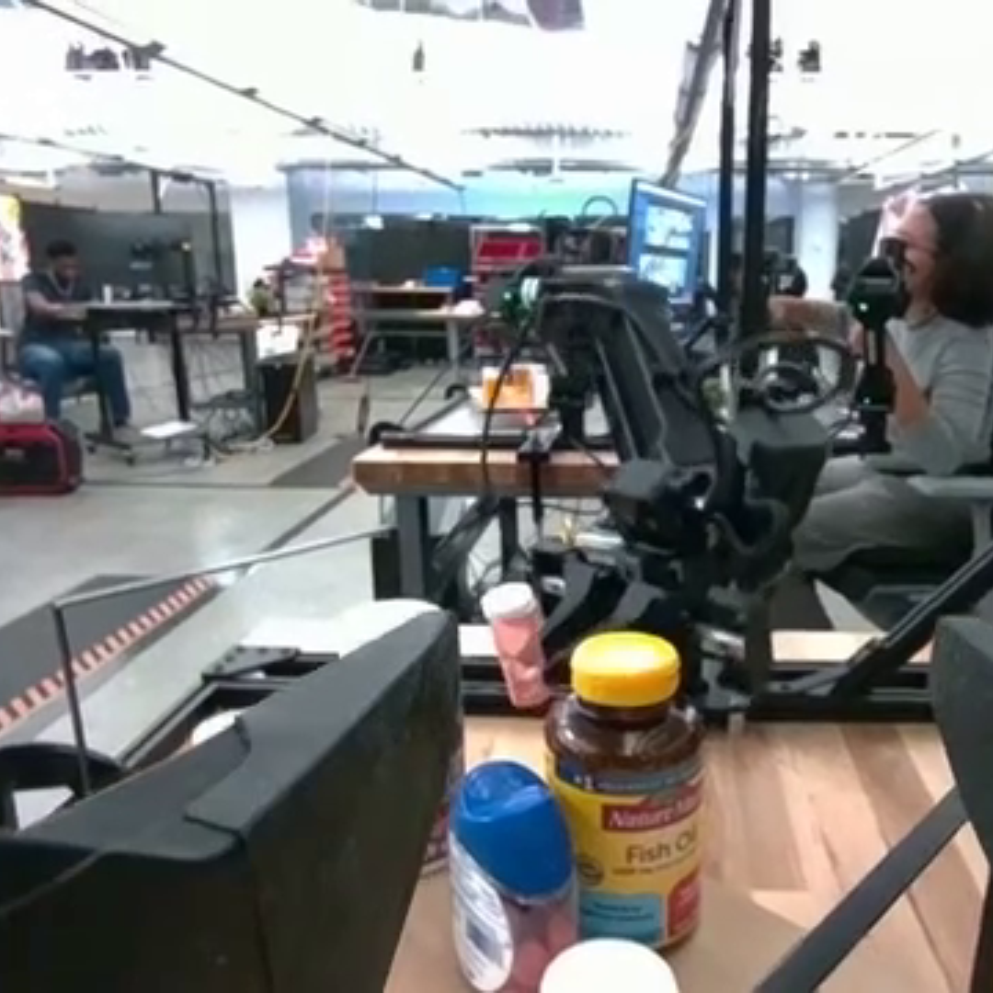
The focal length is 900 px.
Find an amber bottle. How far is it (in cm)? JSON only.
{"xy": [627, 787], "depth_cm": 38.0}
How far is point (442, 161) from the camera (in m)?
5.10
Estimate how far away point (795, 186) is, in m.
4.91
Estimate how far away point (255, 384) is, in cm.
536.7
